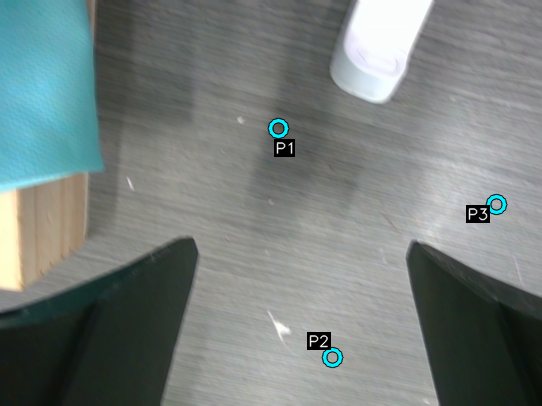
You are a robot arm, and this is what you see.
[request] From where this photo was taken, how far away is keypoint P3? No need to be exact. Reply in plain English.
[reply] Approximately 19cm.
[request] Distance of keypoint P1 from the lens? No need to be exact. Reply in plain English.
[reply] About 18cm from the camera.
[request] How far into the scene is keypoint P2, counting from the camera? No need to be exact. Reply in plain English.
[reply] Close to 23cm.
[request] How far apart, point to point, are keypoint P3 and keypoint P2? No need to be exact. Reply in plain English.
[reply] Roughly 13cm in a straight line.
